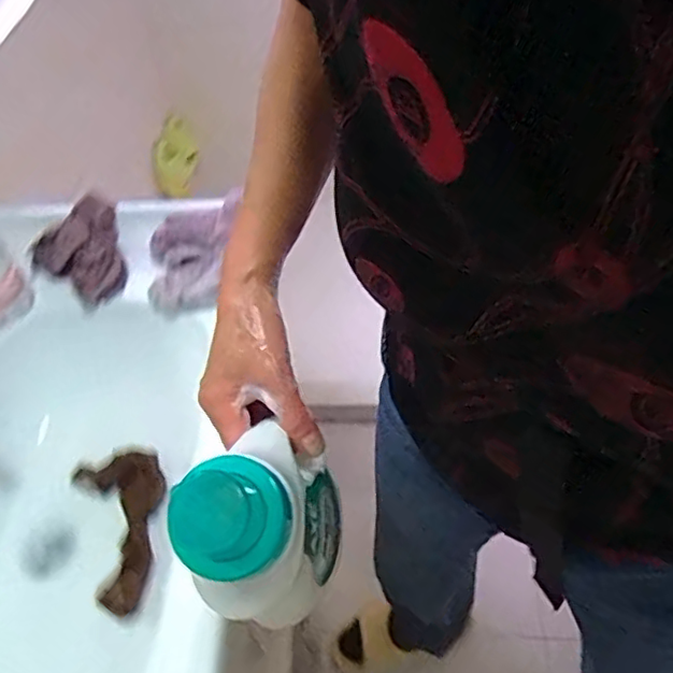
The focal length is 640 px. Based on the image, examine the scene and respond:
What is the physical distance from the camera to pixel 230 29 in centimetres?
195.2

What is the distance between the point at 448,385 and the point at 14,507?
0.585 m

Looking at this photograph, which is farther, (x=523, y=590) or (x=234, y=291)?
(x=523, y=590)

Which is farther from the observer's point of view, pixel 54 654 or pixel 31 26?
pixel 31 26

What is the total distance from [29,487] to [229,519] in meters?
0.532

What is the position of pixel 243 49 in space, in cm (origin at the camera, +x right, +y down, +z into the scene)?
(-29.3, -90.3, 202.5)

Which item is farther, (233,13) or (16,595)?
(233,13)

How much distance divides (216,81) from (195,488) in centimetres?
186.5

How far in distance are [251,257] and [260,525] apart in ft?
0.608

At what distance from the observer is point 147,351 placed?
86.6cm

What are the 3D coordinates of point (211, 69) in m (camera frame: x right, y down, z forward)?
(-0.378, -0.807, 1.941)

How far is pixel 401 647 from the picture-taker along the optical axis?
1.200m

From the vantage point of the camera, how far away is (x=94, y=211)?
871 mm

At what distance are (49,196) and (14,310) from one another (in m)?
0.579

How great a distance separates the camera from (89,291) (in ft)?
2.659

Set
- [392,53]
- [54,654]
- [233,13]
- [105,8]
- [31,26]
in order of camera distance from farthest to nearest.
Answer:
[233,13] > [105,8] > [31,26] > [54,654] > [392,53]

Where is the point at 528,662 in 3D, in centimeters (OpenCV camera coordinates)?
(35.1, 59.6, 117.5)

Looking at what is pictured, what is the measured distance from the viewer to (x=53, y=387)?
82.5cm

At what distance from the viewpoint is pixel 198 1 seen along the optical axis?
1.806 metres

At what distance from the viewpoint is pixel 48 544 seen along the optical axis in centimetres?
74.4

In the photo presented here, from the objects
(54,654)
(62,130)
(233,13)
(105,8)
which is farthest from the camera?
(233,13)

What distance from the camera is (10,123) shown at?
1.133 meters

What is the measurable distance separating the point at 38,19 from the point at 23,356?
2.461 feet
